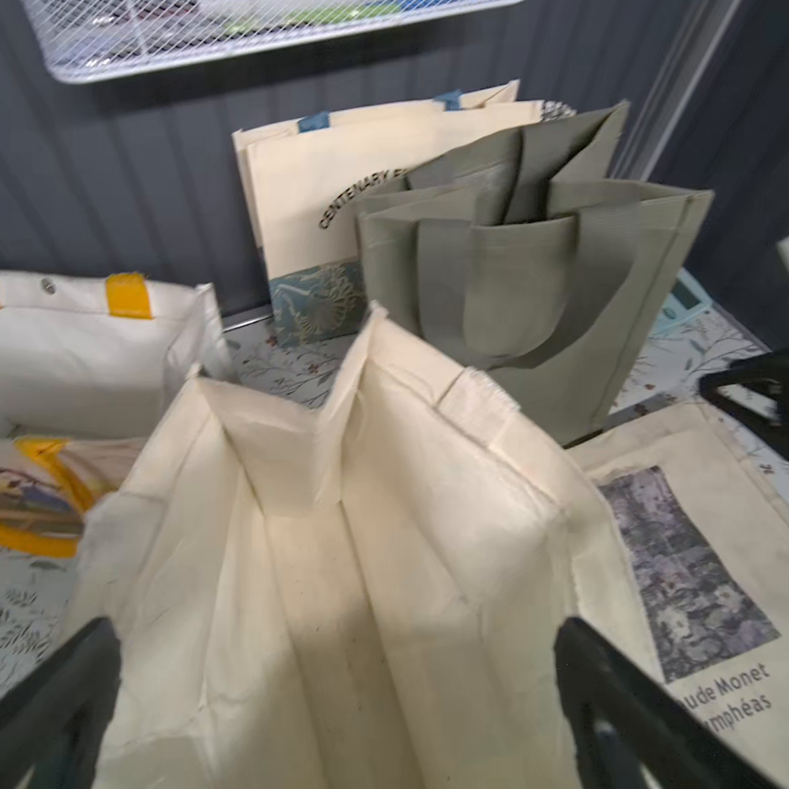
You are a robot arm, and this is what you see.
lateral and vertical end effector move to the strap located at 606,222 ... right by 191 mm / up by 39 mm
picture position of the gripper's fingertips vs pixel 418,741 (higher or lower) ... higher
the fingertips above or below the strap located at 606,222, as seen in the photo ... below
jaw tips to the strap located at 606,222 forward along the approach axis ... 269 mm
